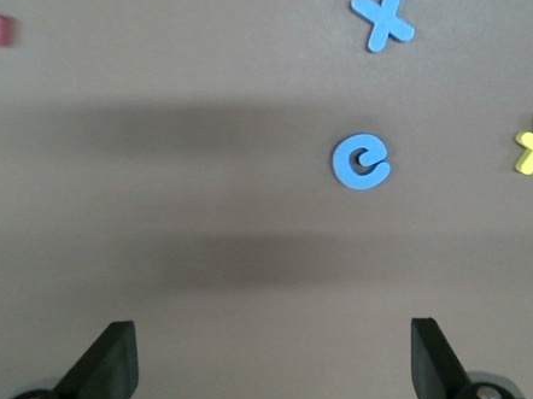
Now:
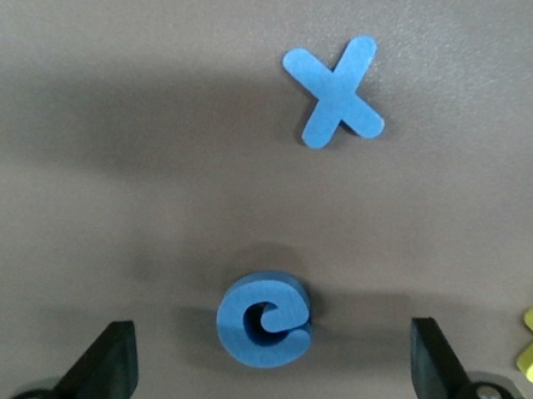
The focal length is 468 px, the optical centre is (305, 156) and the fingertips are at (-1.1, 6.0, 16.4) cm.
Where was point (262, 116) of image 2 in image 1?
[343, 38]
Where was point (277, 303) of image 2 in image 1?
[367, 148]
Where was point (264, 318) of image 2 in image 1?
[361, 157]
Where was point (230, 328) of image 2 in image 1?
[342, 166]
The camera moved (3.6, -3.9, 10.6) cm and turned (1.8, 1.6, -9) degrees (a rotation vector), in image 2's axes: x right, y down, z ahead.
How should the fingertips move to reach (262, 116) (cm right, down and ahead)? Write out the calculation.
Same point in image 1: (343, 38)
Lens distortion: small
Without the rotation = (343, 38) rotated by (-1.8, -1.6, 9) degrees = (346, 60)
Shift in x = 346 − 262 = 84 px
Pixels from centre = 346 − 305 = 41 px
Depth = (focal length × move right − pixels from centre × move ahead) ÷ shift = (468 × 3.6 − 41 × 10.6) ÷ 84 = (1684.8 − 434.6) ÷ 84 = 1250.2 ÷ 84 = 14.9 cm
Right of the camera = (x − centre x) × depth ÷ focal length = (262 − 305) × 14.9 ÷ 468 = -1.4 cm
Down from the camera = (y − centre y) × depth ÷ focal length = (116 − 156) × 14.9 ÷ 468 = -1.3 cm
Offset = (right, down, depth) − fingertips = (-1.4, -1.3, 14.9) − (-1.1, 6.0, 16.4) = (-0.3, -7.3, -1.5) cm
Is that point where the fingertips would close? no
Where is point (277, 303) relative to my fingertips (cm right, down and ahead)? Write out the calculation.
Same point in image 1: (367, 148)
Lens distortion: small
Without the rotation = (367, 148) rotated by (-1.8, -1.6, 9) degrees = (353, 171)
Shift in y = 171 − 303 = -132 px
Pixels from centre = 171 − 156 = 15 px
Depth = (focal length × move down − pixels from centre × move ahead) ÷ shift = (468 × (-3.9) − 15 × 10.6) ÷ (-132) = (-1825.2 − 159) ÷ (-132) = -1984.2 ÷ (-132) = 15.0 cm
Right of the camera = (x − centre x) × depth ÷ focal length = (277 − 305) × 15.0 ÷ 468 = -0.9 cm
Down from the camera = (y − centre y) × depth ÷ focal length = (303 − 156) × 15.0 ÷ 468 = 4.7 cm
Offset = (right, down, depth) − fingertips = (-0.9, 4.7, 15.0) − (-1.1, 6.0, 16.4) = (0.2, -1.3, -1.4) cm
Is that point where the fingertips would close? maybe
